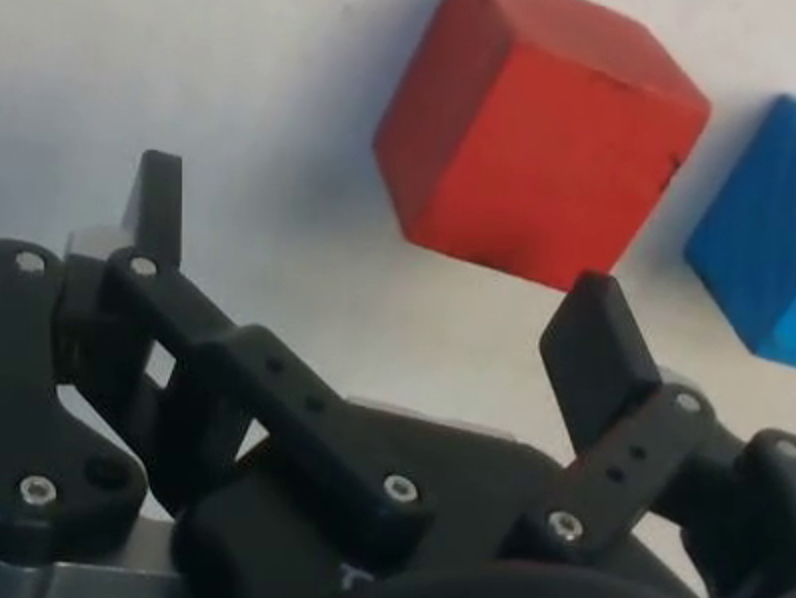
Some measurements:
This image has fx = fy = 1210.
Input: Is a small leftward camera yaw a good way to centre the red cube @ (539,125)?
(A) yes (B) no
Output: B
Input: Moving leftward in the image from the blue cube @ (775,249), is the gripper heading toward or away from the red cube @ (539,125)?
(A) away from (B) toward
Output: B
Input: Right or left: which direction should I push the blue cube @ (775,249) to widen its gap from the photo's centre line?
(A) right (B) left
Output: A
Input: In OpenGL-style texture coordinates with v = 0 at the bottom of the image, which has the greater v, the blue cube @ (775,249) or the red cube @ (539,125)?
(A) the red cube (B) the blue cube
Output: A
